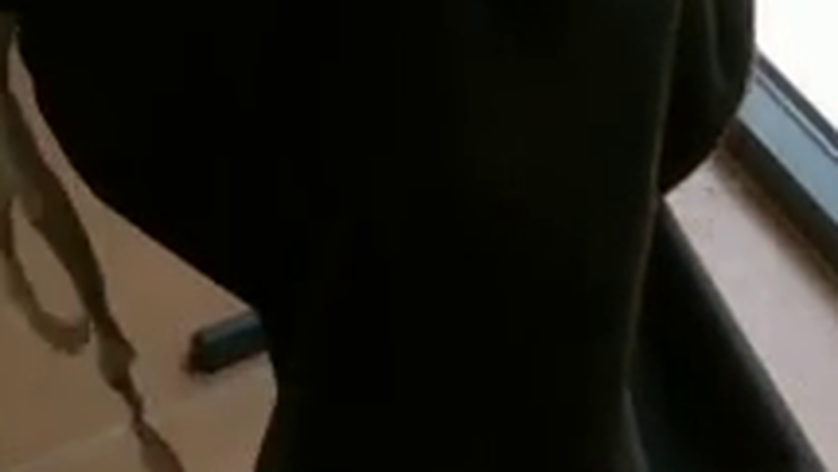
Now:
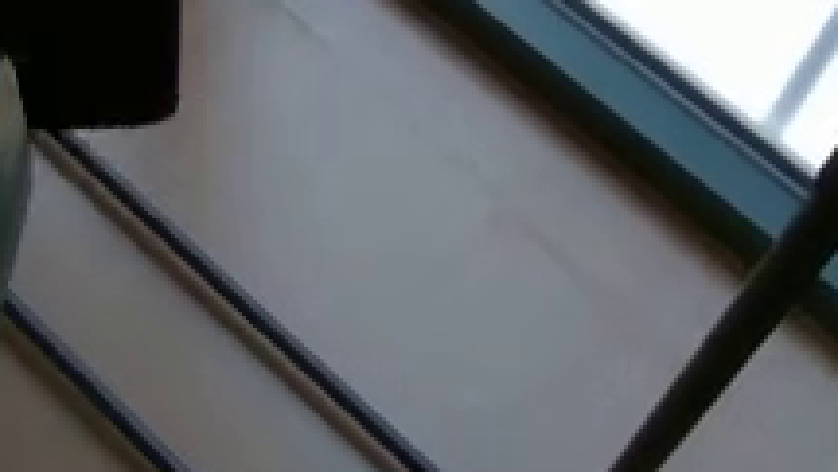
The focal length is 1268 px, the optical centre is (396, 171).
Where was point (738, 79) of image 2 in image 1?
out of view
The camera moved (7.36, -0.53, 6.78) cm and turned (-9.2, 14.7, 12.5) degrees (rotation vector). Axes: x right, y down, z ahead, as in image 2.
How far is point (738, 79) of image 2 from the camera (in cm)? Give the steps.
Match in image 1: out of view, so can't triangulate
Depth by eye ~ 139.8 cm
